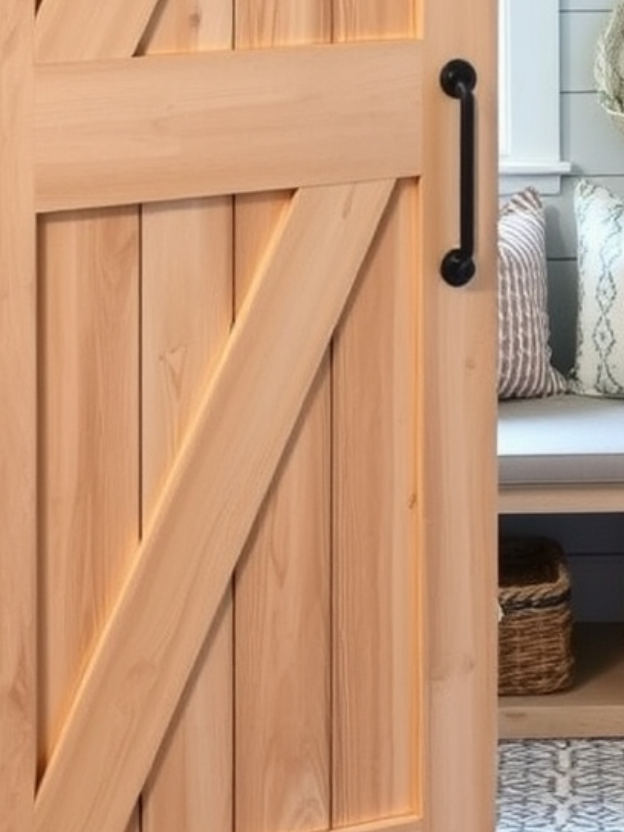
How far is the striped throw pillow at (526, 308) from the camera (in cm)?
410.2
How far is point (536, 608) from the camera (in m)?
3.893
